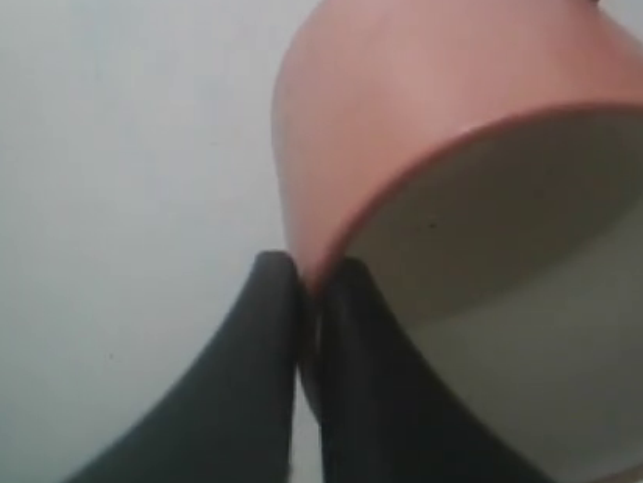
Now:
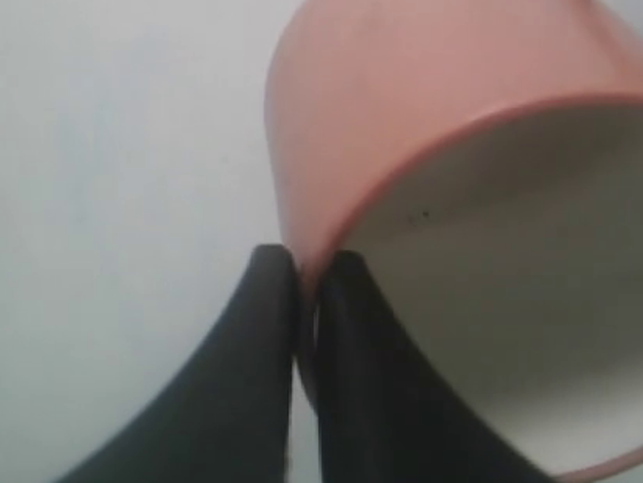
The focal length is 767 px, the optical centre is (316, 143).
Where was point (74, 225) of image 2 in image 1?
[91, 91]
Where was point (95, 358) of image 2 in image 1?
[122, 213]
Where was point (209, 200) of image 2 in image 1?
[205, 55]
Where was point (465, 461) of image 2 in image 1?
on the gripper
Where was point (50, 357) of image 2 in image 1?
[82, 216]
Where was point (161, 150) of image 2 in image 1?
[158, 15]
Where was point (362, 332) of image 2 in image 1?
on the gripper
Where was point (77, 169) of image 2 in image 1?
[89, 40]
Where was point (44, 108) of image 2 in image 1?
out of view
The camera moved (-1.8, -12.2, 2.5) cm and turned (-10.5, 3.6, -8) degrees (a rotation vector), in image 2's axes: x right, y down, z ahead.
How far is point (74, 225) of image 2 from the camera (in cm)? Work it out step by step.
Same point in image 1: (91, 91)
Lens distortion: small
With the camera's turn undone = (91, 91) rotated by (10.5, -3.6, 8) degrees = (49, -92)
Disparity in y = -92 - 225 = -317 px
Pixels from centre = -92 - 143 = -235 px
Depth = (focal length * move down - pixels from centre * move ahead) / disparity = (767 * (-12.2) - (-235) * 2.5) / (-317) = (-9357.4 - (-587.5)) / (-317) = -8769.9 / (-317) = 27.7 cm
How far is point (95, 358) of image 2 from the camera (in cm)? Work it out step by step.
Same point in image 1: (122, 213)
Lens distortion: small
With the camera's turn undone = (122, 213) rotated by (10.5, -3.6, 8) degrees = (71, 41)
Disparity in y = 41 - 358 = -317 px
Pixels from centre = 41 - 143 = -102 px
Depth = (focal length * move down - pixels from centre * move ahead) / disparity = (767 * (-12.2) - (-102) * 2.5) / (-317) = (-9357.4 - (-255)) / (-317) = -9102.4 / (-317) = 28.7 cm
